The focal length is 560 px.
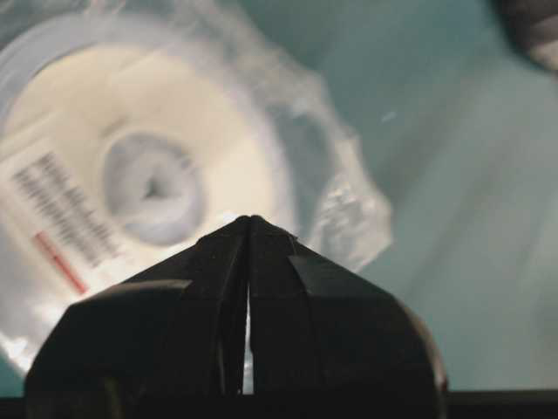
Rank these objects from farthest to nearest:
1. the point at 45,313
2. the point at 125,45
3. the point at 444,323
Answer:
the point at 444,323 > the point at 125,45 > the point at 45,313

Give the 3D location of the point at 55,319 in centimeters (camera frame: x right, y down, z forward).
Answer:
(-8.6, 4.6, 22.2)

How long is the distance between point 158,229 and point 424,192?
225 millimetres

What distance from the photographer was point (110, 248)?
0.798 feet

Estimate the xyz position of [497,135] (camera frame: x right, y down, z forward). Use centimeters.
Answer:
(20.8, -6.4, 50.4)

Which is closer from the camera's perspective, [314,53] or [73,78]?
[73,78]

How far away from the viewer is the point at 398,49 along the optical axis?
0.425 m

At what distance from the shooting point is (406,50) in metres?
0.432

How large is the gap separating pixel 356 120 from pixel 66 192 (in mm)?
206

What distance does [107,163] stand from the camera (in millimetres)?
251

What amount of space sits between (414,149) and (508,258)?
0.142 m

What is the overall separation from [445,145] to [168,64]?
0.252m

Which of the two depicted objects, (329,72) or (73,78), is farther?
(329,72)

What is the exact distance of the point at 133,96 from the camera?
0.874ft

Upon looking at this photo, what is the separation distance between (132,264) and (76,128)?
0.065 meters

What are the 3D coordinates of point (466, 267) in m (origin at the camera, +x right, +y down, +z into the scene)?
(0.153, 0.047, 0.427)

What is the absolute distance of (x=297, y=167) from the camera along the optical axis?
0.329 metres

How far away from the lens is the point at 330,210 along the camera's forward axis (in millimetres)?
340

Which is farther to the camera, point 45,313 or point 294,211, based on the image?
point 294,211

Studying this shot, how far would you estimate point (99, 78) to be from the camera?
25.6cm

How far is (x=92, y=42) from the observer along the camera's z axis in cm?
25.7

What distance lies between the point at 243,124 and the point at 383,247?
12.9cm

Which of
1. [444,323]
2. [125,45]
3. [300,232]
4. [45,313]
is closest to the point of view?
[45,313]
